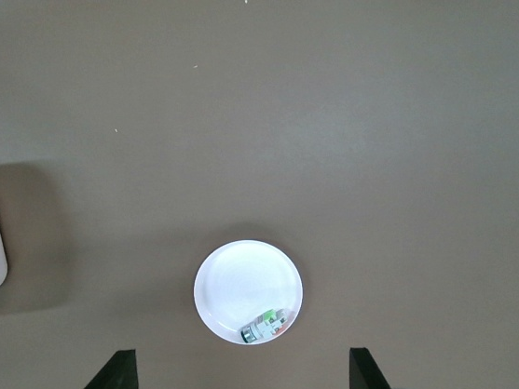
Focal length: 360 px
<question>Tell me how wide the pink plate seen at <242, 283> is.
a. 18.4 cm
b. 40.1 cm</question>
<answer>a</answer>
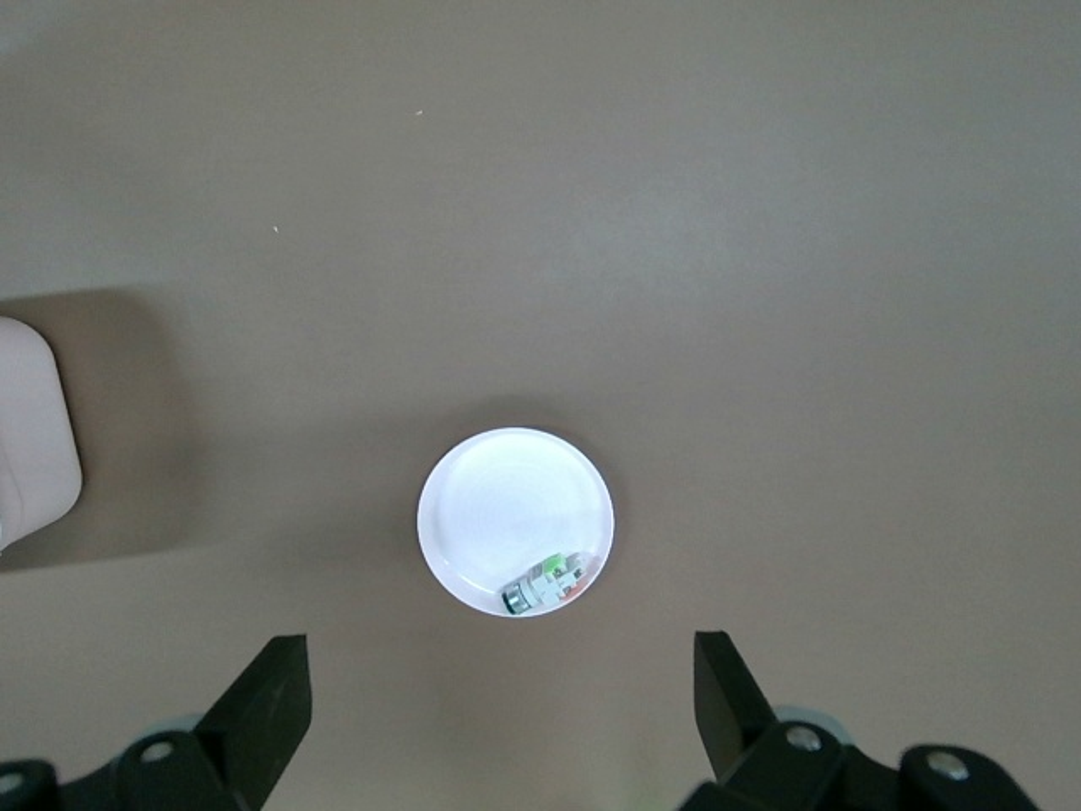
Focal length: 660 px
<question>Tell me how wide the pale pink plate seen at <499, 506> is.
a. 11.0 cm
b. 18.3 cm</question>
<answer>b</answer>
